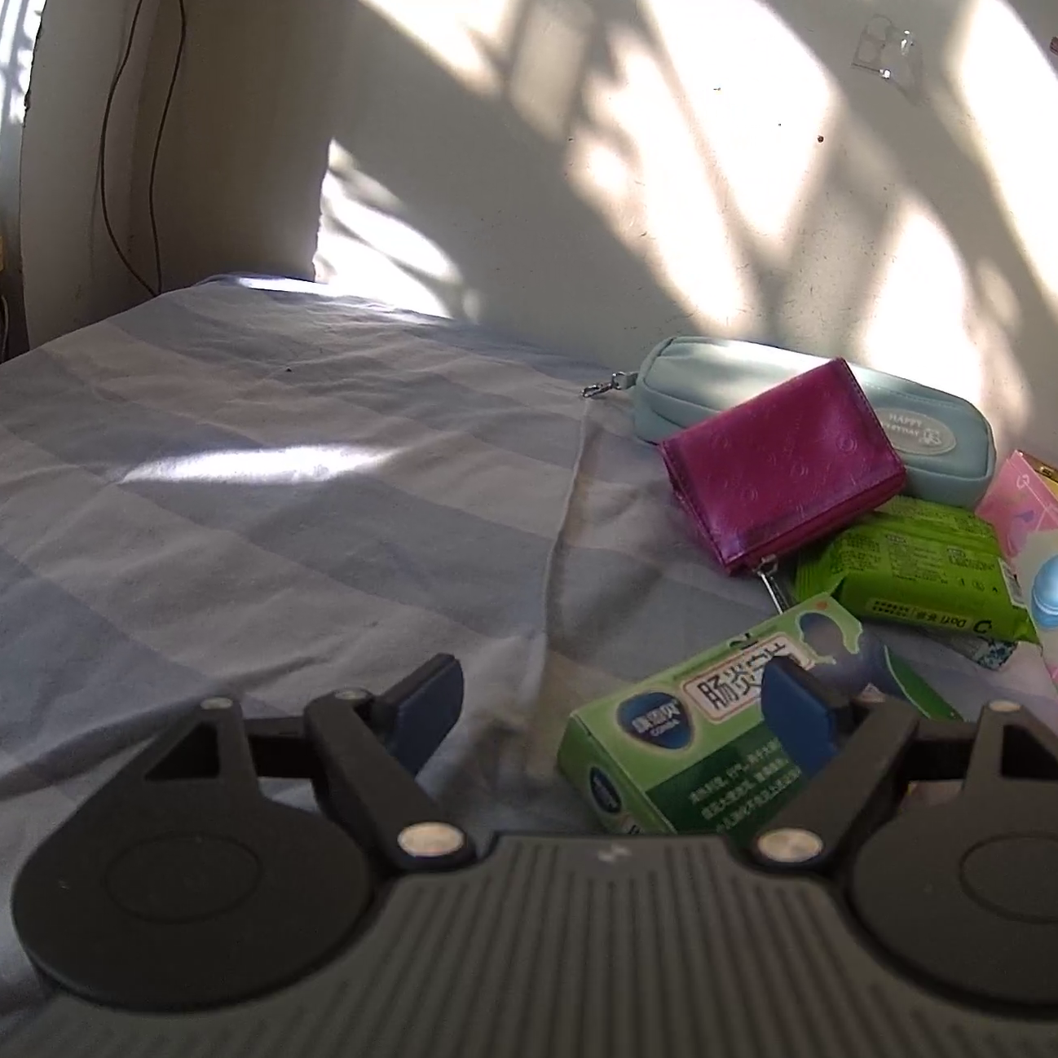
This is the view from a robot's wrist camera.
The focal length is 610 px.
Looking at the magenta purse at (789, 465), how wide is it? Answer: Roughly 6.9 centimeters.
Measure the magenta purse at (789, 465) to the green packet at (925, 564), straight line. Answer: Roughly 7.9 centimeters.
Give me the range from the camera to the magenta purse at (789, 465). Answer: Roughly 26.2 centimeters.
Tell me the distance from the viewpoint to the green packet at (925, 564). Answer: Roughly 25.2 centimeters.
